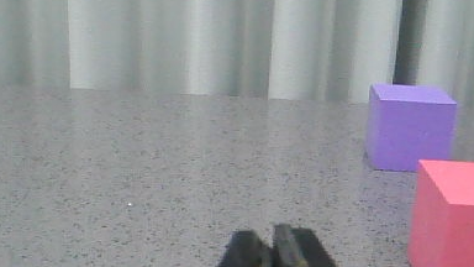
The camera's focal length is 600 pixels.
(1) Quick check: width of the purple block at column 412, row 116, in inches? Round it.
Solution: 3 in.
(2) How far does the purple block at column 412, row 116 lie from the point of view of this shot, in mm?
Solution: 485 mm.
